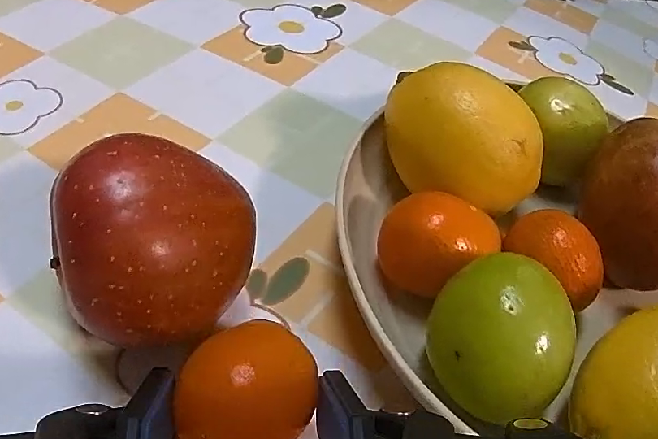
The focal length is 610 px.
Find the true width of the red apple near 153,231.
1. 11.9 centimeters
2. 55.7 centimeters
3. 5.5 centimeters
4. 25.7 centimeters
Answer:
3
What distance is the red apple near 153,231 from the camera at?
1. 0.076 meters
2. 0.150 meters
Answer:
2
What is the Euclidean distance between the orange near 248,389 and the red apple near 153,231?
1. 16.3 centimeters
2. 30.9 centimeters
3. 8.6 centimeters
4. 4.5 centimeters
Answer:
4
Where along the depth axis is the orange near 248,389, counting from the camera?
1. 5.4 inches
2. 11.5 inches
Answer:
1
